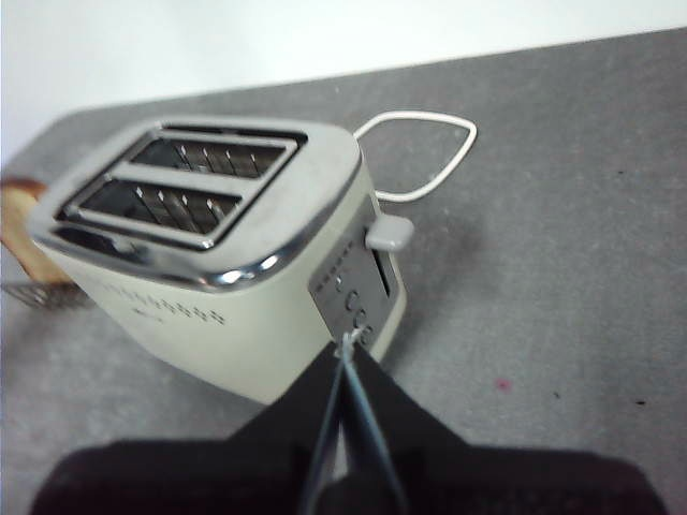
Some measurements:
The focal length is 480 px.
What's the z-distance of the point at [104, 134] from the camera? Around 912 millimeters.
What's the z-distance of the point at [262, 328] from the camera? Around 286 millimeters.
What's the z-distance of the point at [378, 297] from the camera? Around 361 millimeters.
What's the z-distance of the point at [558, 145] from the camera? Around 536 millimeters.
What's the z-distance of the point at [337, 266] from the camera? Around 303 millimeters.
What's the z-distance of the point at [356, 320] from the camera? Around 337 millimeters.
